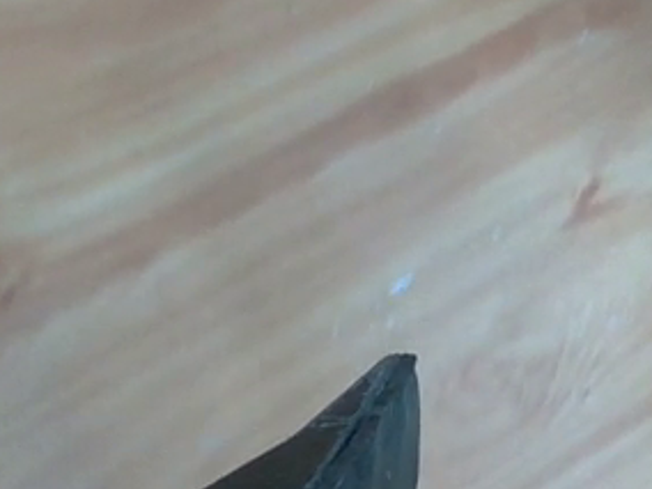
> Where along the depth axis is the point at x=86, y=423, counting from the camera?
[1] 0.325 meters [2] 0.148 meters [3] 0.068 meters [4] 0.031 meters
[1]
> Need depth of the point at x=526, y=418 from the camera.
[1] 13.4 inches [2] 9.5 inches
[1]
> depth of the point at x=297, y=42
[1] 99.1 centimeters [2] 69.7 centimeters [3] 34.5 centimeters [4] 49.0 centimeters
[3]
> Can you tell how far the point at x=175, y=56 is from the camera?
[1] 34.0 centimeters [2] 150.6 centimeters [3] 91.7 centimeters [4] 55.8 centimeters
[1]
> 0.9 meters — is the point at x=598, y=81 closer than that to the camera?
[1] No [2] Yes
[2]
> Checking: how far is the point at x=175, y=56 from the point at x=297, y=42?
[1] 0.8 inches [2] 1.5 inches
[2]
